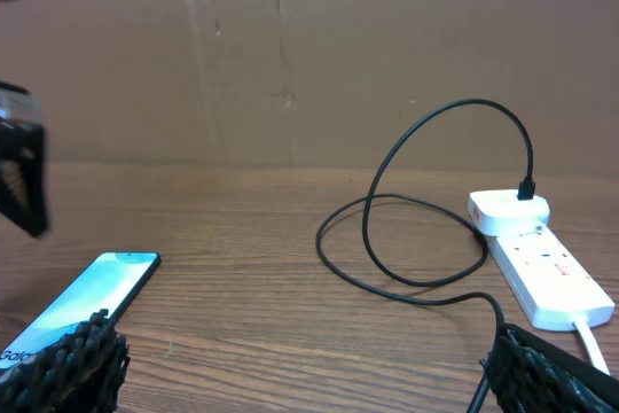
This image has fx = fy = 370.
Query: How should I move, left or right, to get my gripper in line with the phone at pixel <106, 287>?
Options: left | right
Result: left
